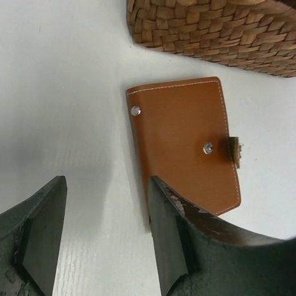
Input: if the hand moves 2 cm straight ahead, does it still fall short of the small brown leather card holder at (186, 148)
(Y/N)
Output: Y
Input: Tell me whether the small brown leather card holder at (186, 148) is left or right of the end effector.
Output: right
